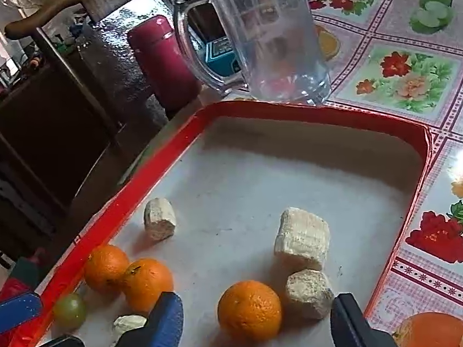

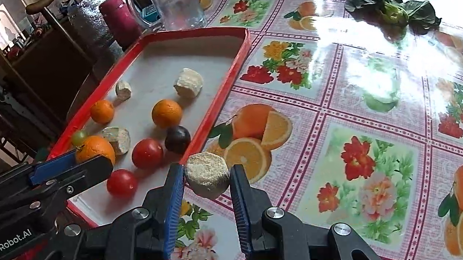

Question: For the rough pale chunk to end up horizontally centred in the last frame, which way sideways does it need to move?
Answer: right

